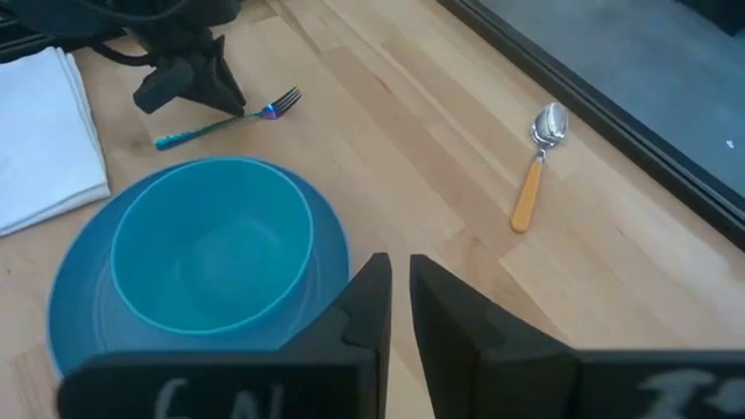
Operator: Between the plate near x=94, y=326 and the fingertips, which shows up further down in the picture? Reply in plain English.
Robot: The plate near x=94, y=326 is further down in the picture.
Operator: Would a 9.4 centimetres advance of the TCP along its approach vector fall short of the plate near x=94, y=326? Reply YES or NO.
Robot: YES
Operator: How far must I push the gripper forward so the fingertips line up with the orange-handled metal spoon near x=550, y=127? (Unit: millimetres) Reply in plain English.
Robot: The gripper's remaining advance to be level with the orange-handled metal spoon near x=550, y=127 is 378 millimetres.
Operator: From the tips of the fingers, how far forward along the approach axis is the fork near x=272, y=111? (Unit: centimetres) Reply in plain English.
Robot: The approach-axis offset between the TCP and the fork near x=272, y=111 is 38.6 centimetres.
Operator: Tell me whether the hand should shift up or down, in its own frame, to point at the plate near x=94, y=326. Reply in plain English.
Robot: To aim directly at the plate near x=94, y=326, the end effector must shift, in its own frame, down.
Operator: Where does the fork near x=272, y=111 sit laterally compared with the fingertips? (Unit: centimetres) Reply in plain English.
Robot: The left/right gap between the gripper fingers and the fork near x=272, y=111 measures 13.7 centimetres left.
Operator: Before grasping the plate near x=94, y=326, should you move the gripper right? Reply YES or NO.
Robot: NO
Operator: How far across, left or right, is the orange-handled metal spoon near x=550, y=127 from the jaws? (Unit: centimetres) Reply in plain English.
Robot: With respect to the gripper tips, the lateral displacement of the orange-handled metal spoon near x=550, y=127 is 20.5 centimetres right.
